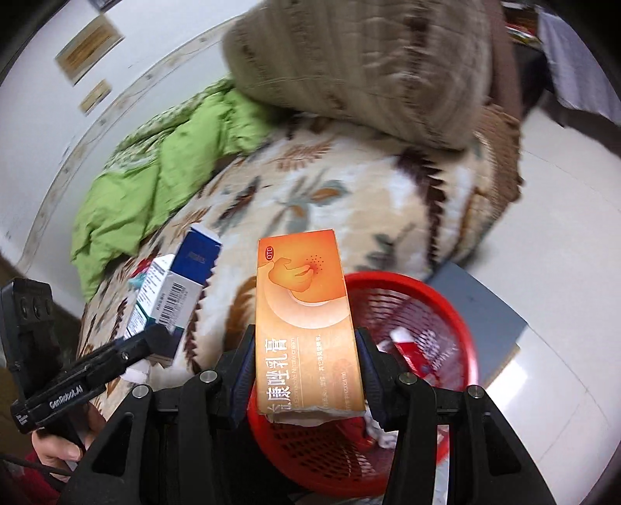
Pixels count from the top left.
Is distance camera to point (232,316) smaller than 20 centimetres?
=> no
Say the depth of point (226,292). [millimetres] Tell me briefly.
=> Looking through the camera, point (226,292) is about 322 millimetres away.
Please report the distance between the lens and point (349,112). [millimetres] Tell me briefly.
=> Point (349,112) lies at roughly 403 millimetres from the camera.
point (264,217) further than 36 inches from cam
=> no
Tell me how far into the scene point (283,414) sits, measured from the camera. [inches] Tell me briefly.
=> The z-distance from the camera to point (283,414) is 3.4 inches.
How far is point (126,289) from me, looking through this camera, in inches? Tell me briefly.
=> From the lens, point (126,289) is about 22.3 inches away.
